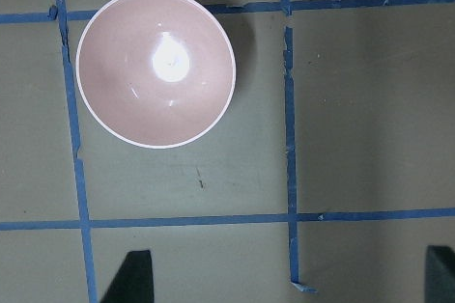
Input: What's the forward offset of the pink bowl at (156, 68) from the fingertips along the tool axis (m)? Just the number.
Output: 0.326
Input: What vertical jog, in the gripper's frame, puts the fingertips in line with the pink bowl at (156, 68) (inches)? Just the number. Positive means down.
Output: -2.2
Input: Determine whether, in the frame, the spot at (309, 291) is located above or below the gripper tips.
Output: below
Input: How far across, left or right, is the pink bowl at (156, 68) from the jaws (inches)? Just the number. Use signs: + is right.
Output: -4.5
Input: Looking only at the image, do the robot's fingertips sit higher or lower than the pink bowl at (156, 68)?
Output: lower
